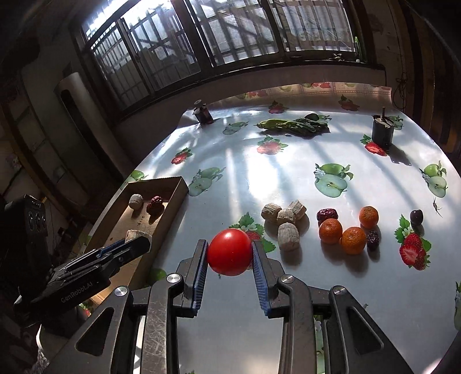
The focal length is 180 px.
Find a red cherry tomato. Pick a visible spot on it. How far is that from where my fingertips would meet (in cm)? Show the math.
Where the fingertips would meet: at (229, 247), depth ~ 12.9 cm
Red cherry tomato: at (229, 255), depth ~ 10.7 cm
Forward = object depth - fingertip depth = 10.7 - 12.9 = -2.2 cm
Right of the fingertips ~ 0.0 cm
Down from the fingertips ~ -0.1 cm
Total distance = sqrt(forward**2 + right**2 + down**2) = sqrt((-2.2)**2 + 0.0**2 + (-0.1)**2) = 2.2 cm
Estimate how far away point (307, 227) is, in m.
0.236
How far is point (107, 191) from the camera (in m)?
1.391
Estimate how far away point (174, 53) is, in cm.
112.0
